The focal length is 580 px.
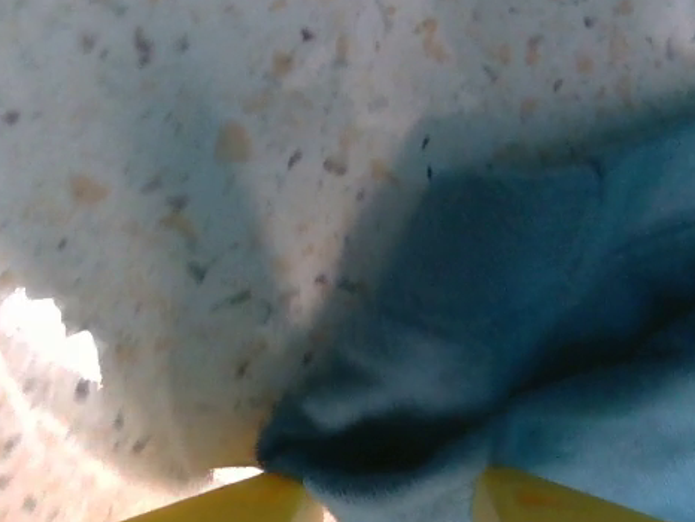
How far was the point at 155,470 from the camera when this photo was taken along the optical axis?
8.9 centimetres

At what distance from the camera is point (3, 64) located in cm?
6.1

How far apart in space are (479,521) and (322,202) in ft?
0.17

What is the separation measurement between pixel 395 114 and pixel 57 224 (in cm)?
4.2

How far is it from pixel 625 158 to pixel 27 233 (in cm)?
7.7

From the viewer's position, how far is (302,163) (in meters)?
0.07

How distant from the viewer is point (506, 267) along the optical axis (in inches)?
3.19

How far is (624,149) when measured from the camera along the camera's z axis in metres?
0.08

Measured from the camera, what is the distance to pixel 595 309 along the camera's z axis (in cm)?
8.8

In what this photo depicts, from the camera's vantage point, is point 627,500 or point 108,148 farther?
point 627,500

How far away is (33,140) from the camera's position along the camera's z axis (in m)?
0.06

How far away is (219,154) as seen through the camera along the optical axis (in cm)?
6.9

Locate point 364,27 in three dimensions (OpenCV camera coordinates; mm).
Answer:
(2, -26, 66)

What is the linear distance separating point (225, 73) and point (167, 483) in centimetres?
6.2

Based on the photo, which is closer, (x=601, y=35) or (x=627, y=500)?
(x=601, y=35)

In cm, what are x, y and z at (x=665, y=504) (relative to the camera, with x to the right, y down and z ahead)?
(6.0, 4.6, 10.4)

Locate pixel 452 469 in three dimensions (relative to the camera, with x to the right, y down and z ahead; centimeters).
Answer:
(1.6, 3.2, 8.7)

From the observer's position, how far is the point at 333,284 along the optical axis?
0.08 meters

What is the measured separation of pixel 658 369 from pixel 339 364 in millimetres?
51

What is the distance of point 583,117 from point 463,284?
0.03 m
